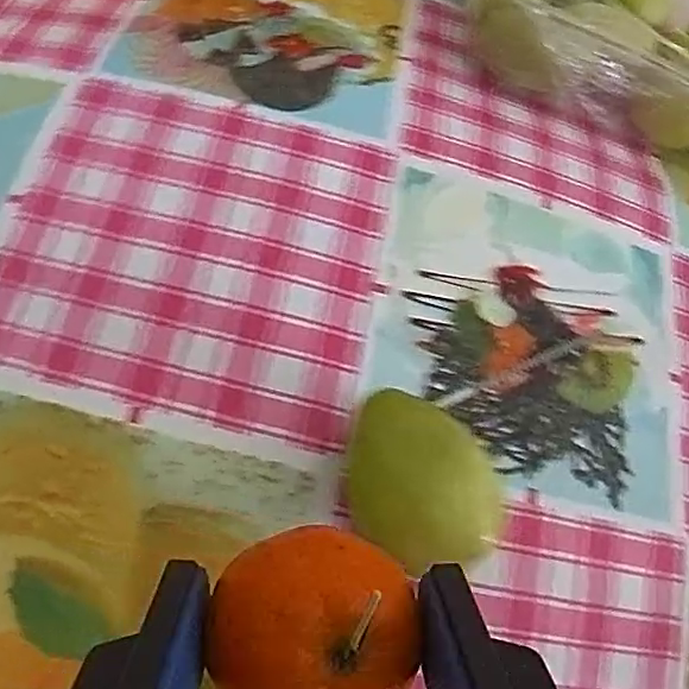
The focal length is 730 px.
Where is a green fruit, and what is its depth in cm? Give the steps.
Position in the image: (421, 482)
Opposite edges: (351, 431), (493, 544)
Apparent span = √((493 - 351)² + (544 - 431)²) = 181 px
Physical span ≈ 4.7 cm
Depth = focal length × physical span / apparent span = 730 × 4.7 / 181 = 19.0 cm
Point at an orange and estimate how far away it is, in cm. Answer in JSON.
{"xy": [315, 632], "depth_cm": 10.1}
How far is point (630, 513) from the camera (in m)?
0.22
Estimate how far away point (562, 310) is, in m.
0.25
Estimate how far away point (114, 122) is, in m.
0.25
